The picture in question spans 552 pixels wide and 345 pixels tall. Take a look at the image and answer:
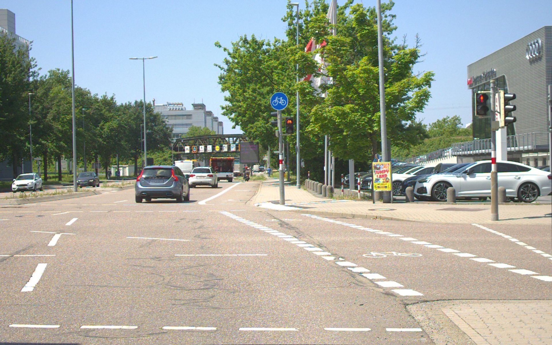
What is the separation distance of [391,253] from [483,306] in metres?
5.14

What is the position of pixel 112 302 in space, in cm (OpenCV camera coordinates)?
(-166, 137, 1015)

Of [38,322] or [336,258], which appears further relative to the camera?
[336,258]

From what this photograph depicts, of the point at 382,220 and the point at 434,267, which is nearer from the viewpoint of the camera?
the point at 434,267

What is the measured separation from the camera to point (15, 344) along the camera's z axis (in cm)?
791

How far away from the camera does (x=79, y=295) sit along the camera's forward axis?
424 inches

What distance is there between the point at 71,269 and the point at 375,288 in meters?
4.30

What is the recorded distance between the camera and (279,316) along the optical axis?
30.4 feet

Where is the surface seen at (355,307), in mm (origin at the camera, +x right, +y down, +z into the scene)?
(811, 1370, 9816)

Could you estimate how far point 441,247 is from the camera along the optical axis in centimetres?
1599

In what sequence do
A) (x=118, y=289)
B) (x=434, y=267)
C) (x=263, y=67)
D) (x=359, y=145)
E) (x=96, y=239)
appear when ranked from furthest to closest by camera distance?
(x=263, y=67), (x=359, y=145), (x=96, y=239), (x=434, y=267), (x=118, y=289)

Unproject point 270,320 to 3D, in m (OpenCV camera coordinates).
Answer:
(-0.04, 1.38, 9.05)

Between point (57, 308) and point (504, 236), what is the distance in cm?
1046

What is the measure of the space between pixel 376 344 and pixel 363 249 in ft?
25.4

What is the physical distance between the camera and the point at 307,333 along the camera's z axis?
27.7 feet

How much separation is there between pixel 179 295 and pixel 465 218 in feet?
47.6

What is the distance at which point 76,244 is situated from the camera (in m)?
16.9

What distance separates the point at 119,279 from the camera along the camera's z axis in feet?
39.9

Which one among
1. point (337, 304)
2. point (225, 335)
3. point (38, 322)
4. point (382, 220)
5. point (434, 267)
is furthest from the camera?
point (382, 220)

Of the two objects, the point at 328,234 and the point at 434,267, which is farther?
the point at 328,234

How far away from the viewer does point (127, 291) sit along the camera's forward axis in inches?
432

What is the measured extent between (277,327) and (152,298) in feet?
7.31

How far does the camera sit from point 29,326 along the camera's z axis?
873cm
